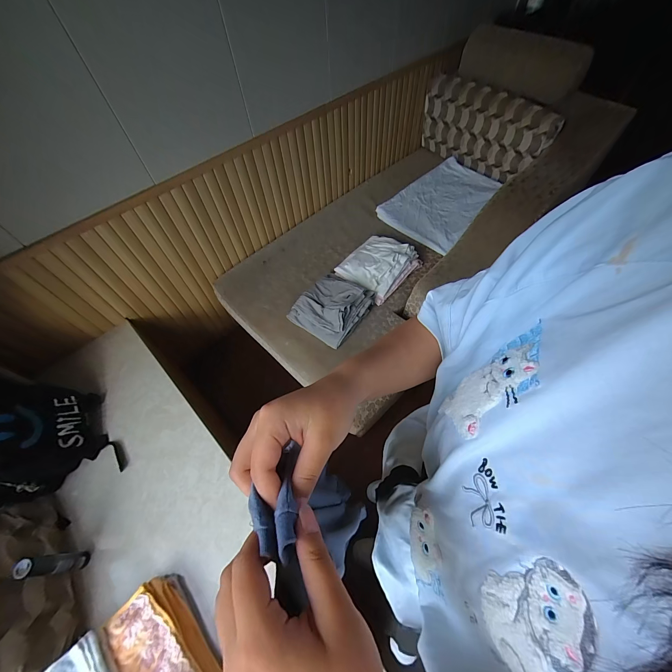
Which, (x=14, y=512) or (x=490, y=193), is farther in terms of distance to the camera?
(x=490, y=193)

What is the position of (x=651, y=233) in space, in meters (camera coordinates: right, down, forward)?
(0.181, -0.059, 0.171)

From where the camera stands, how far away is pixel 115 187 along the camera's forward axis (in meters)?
0.95

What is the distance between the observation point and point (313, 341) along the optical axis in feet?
3.79

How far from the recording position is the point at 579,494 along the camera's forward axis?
0.548ft

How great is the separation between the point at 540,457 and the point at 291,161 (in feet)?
4.90

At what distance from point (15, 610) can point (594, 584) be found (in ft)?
3.43

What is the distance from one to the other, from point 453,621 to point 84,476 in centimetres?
108.2

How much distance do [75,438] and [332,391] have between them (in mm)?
1046

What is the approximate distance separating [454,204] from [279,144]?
0.97 m

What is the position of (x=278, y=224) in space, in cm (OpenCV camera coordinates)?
(-29.1, -56.4, 150.6)

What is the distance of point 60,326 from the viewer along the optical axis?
41.33 inches

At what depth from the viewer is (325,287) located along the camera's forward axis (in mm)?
1227

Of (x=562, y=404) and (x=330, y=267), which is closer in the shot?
(x=562, y=404)

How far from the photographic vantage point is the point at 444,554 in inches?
9.46

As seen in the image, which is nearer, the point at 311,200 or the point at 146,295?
the point at 146,295

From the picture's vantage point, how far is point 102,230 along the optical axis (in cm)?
97.3

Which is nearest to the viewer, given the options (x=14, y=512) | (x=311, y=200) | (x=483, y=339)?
(x=483, y=339)

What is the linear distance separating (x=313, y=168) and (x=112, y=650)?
1.78 metres

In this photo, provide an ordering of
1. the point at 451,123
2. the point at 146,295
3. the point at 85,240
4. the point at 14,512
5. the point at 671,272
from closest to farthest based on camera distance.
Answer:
the point at 671,272 → the point at 14,512 → the point at 85,240 → the point at 146,295 → the point at 451,123

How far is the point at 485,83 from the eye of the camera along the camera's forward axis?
160.6 cm

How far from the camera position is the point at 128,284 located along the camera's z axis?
3.768 feet

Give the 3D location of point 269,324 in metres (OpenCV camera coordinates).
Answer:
(-0.269, -0.047, 1.211)
